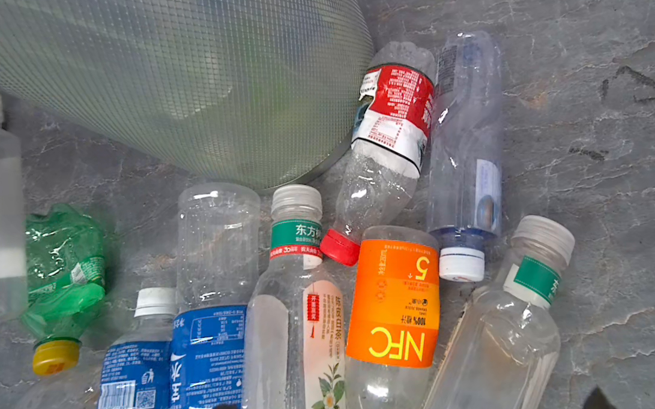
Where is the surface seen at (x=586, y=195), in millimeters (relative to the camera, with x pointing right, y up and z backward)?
(197, 6, -274)

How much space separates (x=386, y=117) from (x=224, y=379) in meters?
0.212

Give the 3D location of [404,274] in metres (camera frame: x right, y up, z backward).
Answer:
(0.054, -0.044, -0.269)

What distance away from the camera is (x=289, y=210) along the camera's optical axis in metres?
0.342

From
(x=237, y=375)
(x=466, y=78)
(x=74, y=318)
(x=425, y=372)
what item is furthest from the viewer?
(x=74, y=318)

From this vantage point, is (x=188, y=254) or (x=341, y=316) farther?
(x=188, y=254)

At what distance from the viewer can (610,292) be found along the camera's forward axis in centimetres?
25.1

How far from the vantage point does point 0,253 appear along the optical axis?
1.013ft

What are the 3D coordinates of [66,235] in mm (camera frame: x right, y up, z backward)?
(-248, -28, -461)

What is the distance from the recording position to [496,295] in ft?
0.787

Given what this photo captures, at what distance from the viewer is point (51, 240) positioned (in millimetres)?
462

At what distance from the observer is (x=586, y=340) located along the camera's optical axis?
0.251m

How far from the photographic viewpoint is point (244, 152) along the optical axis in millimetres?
328

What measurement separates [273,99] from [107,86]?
0.093 metres

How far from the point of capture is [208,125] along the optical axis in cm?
28.6

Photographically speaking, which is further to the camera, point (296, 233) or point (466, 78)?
point (296, 233)

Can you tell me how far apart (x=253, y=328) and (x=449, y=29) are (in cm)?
29.9

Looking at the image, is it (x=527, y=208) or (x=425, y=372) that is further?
(x=527, y=208)

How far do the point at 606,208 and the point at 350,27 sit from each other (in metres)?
0.236

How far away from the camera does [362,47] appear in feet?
1.123

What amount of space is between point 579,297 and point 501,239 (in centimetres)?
6.7

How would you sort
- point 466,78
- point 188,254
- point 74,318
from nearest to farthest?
point 466,78
point 188,254
point 74,318
